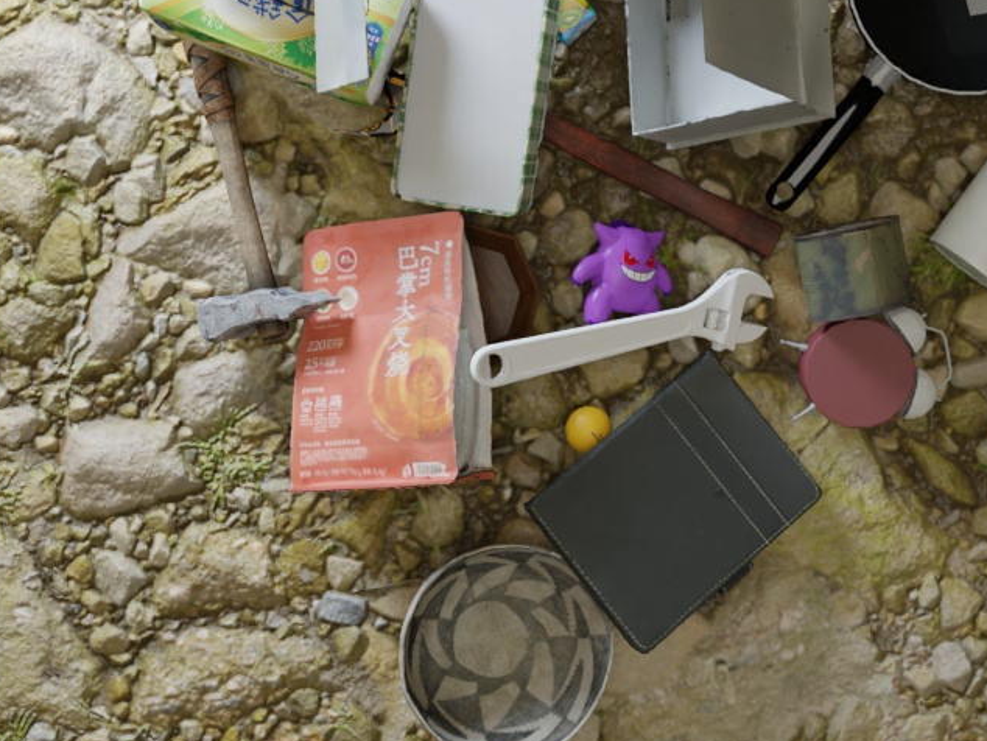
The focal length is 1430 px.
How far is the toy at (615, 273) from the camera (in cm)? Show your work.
Edge pixels: (571, 277), (671, 277)
Physical size ~ 8.5 cm
Size in the image = 671 - 571 = 100 px
Distance = focal length * physical size / size in the image = 1430 * 8.5 / 100 = 121.5 cm
